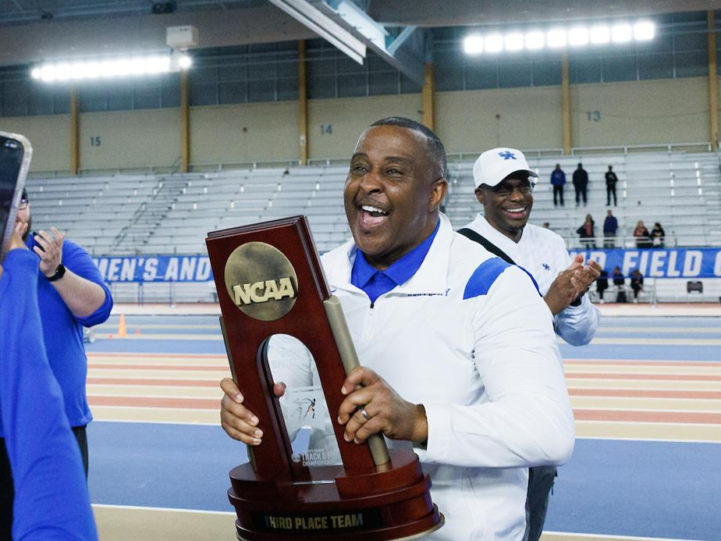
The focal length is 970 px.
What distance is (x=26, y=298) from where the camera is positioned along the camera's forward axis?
53.0 inches

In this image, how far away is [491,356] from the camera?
2422mm

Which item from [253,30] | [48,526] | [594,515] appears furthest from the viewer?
[253,30]

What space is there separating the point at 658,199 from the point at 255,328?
28243 millimetres

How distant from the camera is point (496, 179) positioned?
4313 millimetres

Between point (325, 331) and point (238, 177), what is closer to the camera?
point (325, 331)

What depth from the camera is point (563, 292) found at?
12.9 feet

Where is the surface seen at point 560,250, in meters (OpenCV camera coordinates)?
(0.97, -0.09, 4.75)

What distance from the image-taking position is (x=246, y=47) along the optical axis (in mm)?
33399

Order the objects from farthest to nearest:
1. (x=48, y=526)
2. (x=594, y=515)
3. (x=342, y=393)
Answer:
(x=594, y=515), (x=342, y=393), (x=48, y=526)

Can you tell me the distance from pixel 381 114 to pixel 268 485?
30199 millimetres

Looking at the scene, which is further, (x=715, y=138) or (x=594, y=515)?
(x=715, y=138)

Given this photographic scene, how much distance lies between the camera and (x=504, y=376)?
2380mm

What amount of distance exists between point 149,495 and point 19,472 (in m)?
6.39

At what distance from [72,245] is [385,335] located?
2.75 metres

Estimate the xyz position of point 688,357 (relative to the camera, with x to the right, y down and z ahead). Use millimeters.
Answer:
(4854, 1298, 14447)

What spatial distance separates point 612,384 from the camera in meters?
12.1

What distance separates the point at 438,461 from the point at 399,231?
0.68 metres

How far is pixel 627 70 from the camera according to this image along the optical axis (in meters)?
31.0

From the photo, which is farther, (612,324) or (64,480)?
(612,324)

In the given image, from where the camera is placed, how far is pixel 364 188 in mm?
2639

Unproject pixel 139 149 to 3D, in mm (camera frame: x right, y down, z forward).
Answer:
(-8005, -4363, 35175)

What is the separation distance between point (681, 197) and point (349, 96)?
11208 millimetres
